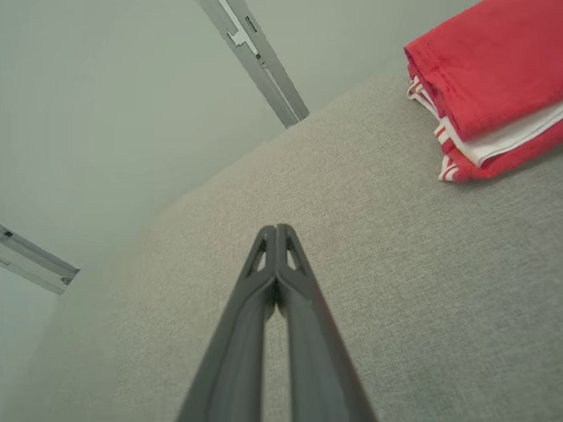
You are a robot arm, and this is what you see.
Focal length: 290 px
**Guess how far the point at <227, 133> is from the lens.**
31.0 inches

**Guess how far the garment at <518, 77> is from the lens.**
7.8 inches

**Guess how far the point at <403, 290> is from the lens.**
7.9 inches

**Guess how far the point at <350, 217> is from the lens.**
10.2 inches

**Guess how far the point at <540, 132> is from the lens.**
7.5 inches

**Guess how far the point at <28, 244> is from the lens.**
38.3 inches

